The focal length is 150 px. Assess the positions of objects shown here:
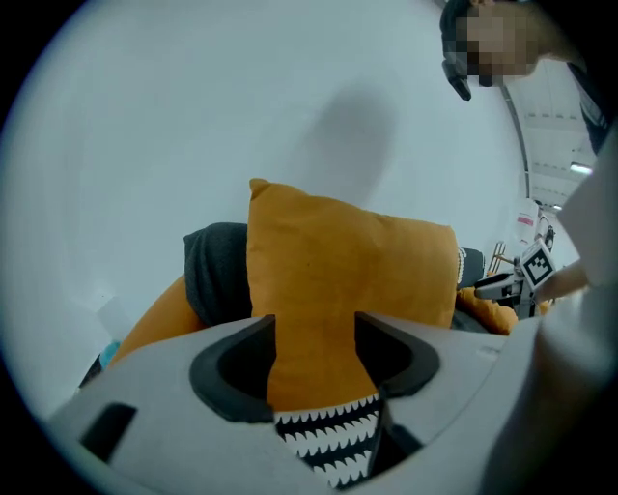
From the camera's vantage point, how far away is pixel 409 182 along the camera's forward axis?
0.380m

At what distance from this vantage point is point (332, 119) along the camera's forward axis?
0.902ft

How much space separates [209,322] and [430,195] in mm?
704

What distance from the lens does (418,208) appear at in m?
0.420

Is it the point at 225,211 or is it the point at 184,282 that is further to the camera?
the point at 225,211

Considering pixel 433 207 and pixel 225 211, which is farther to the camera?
pixel 433 207

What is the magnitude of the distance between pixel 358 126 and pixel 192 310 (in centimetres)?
52.7

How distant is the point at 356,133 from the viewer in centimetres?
29.9

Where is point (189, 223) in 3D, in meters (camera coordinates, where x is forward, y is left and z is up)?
(0.267, 0.273, 0.047)

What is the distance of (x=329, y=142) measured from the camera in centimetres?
29.3

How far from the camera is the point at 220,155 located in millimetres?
244

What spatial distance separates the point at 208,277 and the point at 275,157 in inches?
10.72

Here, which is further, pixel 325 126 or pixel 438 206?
pixel 438 206

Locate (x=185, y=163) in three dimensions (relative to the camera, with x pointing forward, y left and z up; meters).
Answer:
(0.226, 0.267, 0.171)

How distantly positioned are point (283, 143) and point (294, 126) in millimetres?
47

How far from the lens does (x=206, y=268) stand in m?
0.227

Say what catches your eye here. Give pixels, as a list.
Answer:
- cushion (338, 271)

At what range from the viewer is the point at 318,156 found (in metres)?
0.298
